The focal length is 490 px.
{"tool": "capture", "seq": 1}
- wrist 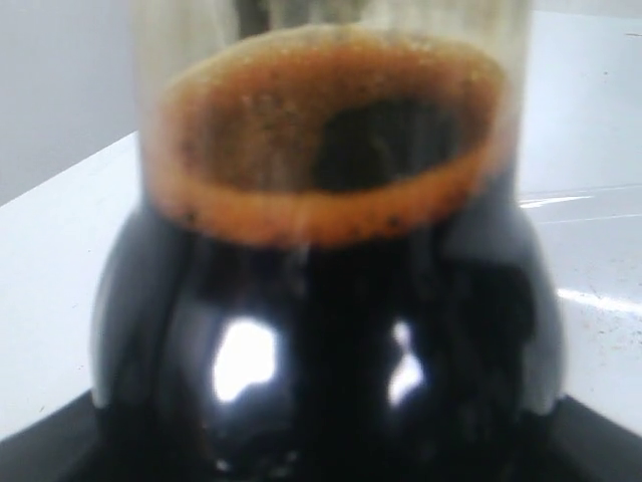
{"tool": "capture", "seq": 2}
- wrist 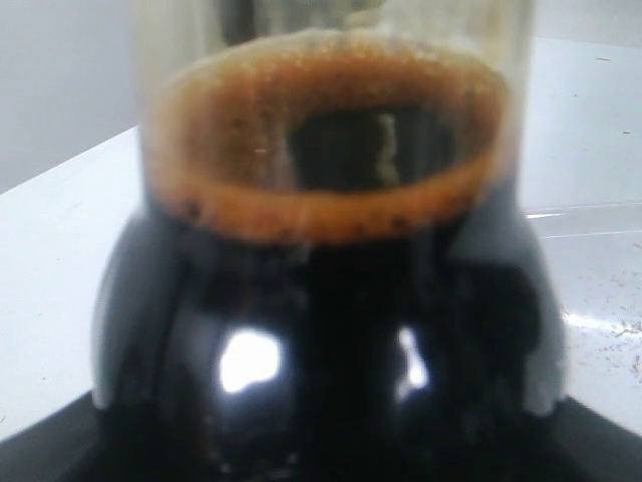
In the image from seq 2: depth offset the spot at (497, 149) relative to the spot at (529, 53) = -11.9 cm
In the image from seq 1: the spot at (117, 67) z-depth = 44.0 cm
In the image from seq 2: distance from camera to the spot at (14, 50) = 38.5 cm
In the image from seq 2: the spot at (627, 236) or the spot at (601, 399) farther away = The spot at (627, 236)
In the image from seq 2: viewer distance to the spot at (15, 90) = 39.4 cm
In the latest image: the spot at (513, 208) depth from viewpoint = 35.1 cm
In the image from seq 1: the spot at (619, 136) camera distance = 37.8 cm
